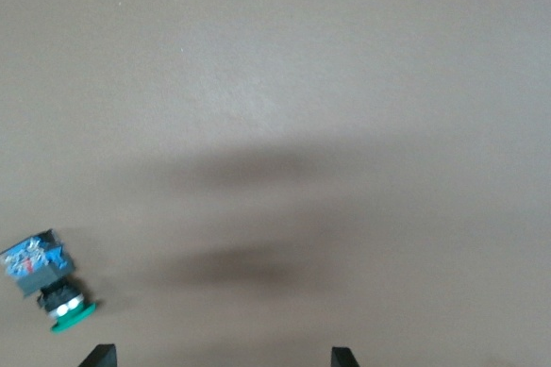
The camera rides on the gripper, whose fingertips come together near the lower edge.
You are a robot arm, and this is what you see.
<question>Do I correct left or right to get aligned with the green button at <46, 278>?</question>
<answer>Left.</answer>
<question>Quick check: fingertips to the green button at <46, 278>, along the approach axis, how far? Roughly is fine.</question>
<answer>Around 0.12 metres.</answer>
